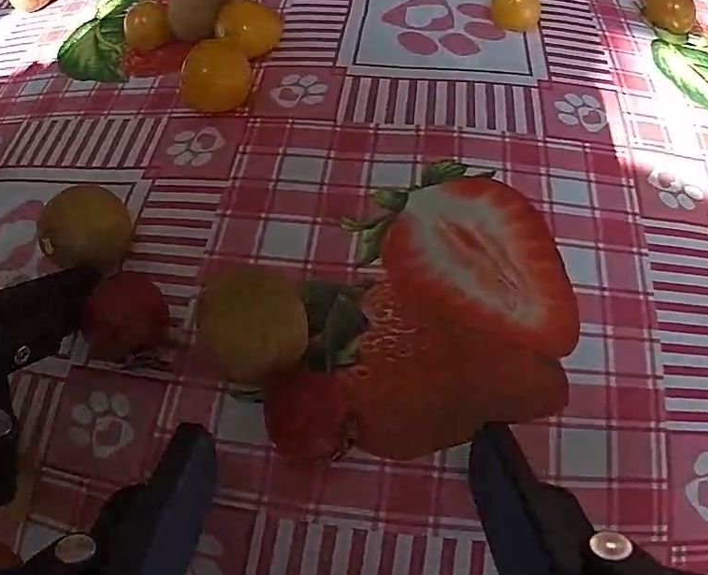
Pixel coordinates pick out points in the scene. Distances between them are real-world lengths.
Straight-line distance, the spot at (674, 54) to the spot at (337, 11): 5.5 in.
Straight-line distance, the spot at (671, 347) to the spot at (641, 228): 1.5 in.
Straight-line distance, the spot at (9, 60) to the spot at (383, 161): 7.5 in.
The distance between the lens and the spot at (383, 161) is 6.7 in.
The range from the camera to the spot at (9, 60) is 8.7 in.
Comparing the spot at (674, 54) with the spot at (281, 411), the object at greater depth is the spot at (674, 54).
